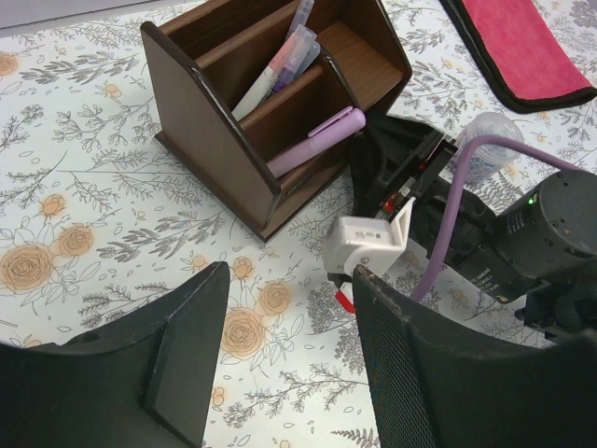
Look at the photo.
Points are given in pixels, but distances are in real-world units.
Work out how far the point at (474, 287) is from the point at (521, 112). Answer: 25.8 centimeters
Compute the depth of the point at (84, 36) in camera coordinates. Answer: 38.3 centimeters
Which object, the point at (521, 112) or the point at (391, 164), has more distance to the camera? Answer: the point at (521, 112)
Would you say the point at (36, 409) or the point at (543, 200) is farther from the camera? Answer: the point at (543, 200)
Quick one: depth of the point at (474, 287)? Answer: 36.4 centimeters
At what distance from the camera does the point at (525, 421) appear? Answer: 4.3 centimeters
